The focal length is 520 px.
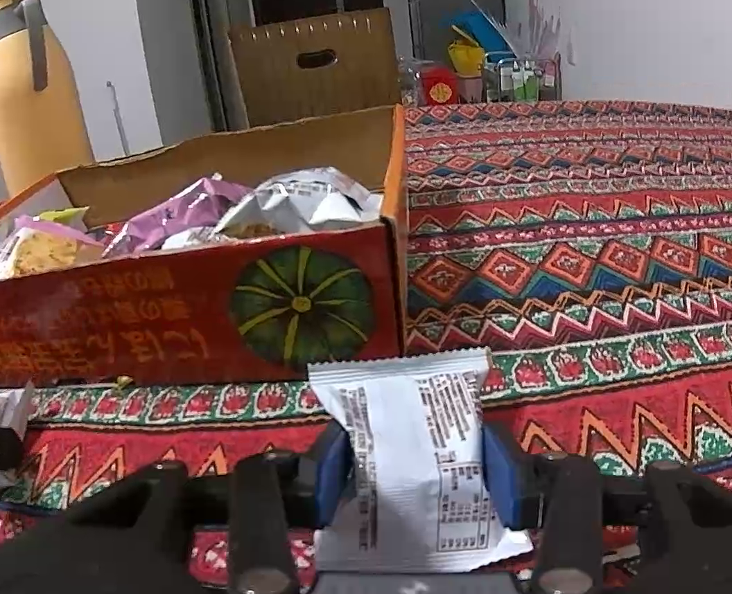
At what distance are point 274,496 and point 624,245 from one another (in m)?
0.28

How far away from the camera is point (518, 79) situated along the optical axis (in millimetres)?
1803

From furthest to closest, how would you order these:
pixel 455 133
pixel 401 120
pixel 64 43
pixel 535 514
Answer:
pixel 64 43 → pixel 455 133 → pixel 401 120 → pixel 535 514

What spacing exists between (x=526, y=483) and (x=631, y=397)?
4.59 inches

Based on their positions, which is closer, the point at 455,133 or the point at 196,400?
the point at 196,400

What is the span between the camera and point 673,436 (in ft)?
0.53

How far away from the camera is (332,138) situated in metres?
0.39

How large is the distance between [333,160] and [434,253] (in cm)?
13.6

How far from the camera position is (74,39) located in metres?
2.34

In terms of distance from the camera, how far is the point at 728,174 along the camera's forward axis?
0.38 meters

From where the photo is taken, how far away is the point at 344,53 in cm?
114.6

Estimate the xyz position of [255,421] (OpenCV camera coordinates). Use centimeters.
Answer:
(-4.6, 5.1, 20.7)

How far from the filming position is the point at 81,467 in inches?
7.54

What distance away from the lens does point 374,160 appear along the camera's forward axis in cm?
39.6

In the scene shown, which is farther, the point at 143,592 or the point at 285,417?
the point at 285,417

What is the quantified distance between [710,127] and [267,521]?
692 millimetres

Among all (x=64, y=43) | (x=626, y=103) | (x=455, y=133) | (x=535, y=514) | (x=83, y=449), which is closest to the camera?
(x=535, y=514)

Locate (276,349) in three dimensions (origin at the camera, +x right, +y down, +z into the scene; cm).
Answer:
(-3.8, 2.2, 21.5)

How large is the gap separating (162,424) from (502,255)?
0.21m

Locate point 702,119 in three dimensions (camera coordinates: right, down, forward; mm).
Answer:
(450, -248, 562)

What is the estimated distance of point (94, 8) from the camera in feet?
7.43

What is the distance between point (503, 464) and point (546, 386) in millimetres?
101

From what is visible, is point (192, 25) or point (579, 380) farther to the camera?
point (192, 25)
